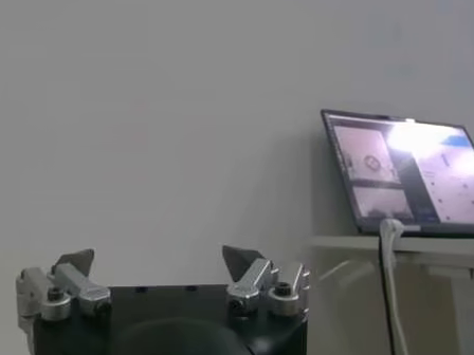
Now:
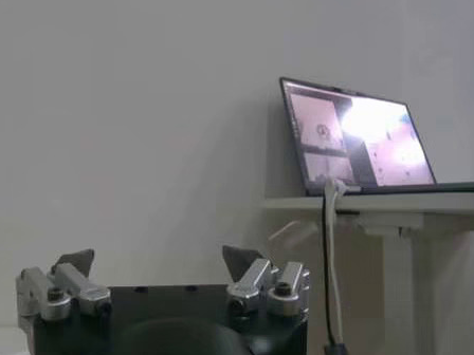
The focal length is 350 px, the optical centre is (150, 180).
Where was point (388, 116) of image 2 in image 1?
[444, 142]
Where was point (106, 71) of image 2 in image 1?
[147, 117]
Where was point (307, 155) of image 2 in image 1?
[356, 190]
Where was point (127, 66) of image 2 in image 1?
[167, 110]
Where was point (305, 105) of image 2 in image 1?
[350, 136]
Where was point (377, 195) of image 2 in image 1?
[441, 239]
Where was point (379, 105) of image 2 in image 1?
[432, 130]
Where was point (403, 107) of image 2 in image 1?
[460, 130]
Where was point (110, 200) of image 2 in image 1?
[155, 243]
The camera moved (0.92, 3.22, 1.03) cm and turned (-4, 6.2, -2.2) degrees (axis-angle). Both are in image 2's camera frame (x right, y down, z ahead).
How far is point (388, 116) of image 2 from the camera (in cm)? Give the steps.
In image 1: (444, 142)
Lens distortion: small
Without the rotation = (444, 142) rotated by (4, -6.2, 2.2) degrees = (388, 131)
Disparity in y = 131 - 116 = 15 px
Pixels from centre = 131 - 180 = -49 px
Depth = (focal length · move down - pixels from centre · move ahead) / disparity = (350 · 3.22 - (-49) · 1.03) / 15 = (1127 - (-50.47)) / 15 = 1177.47 / 15 = 78.5 cm
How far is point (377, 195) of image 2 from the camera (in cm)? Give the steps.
In image 1: (441, 239)
Lens distortion: too large to triangulate
Depth ≈ 43.4 cm
